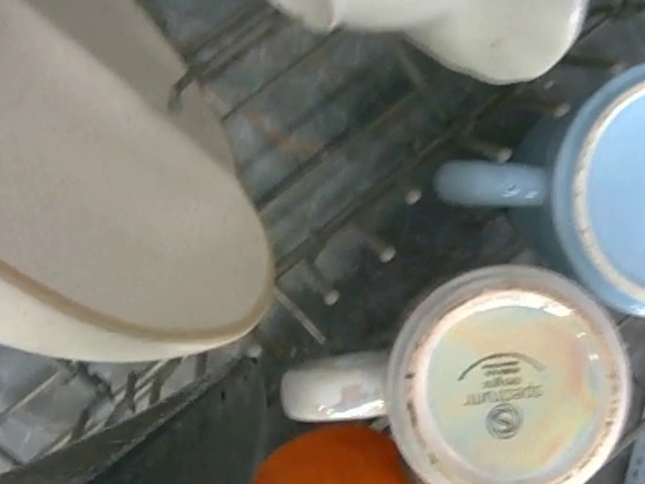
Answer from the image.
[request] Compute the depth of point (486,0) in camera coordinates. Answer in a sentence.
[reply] Along the camera's viewing axis, point (486,0) is 18.4 cm out.
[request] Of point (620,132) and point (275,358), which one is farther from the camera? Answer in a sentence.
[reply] In this photo, of point (275,358) and point (620,132), the more distant one is point (275,358).
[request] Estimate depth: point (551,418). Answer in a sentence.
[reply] Point (551,418) has a depth from the camera of 23.6 cm.
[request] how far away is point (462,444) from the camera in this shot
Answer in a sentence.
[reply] The distance between the lens and point (462,444) is 23.8 cm.
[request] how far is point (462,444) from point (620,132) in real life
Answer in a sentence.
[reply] As the crow flies, point (620,132) to point (462,444) is 12.9 cm.
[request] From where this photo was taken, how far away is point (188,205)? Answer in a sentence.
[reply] Along the camera's viewing axis, point (188,205) is 24.6 cm out.
